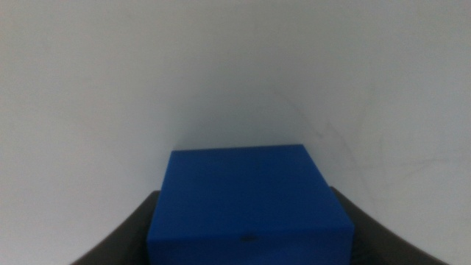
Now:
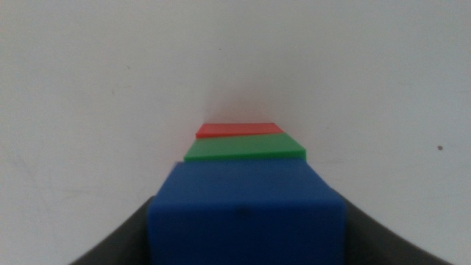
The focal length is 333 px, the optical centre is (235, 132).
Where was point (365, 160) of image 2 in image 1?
out of view
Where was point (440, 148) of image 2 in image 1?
out of view
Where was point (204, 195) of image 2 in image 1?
on the gripper
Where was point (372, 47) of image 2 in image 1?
out of view
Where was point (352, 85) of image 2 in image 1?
out of view
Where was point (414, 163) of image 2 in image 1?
out of view
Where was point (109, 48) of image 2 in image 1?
out of view
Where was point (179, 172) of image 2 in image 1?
moved
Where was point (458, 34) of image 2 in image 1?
out of view
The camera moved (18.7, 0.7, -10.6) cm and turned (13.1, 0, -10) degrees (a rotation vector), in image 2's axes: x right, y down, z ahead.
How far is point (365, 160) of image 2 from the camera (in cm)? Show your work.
Same point in image 1: out of view, so can't triangulate
Estimated depth: about 24.1 cm
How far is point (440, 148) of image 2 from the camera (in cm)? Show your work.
Same point in image 1: out of view, so can't triangulate
Estimated depth: about 24.4 cm
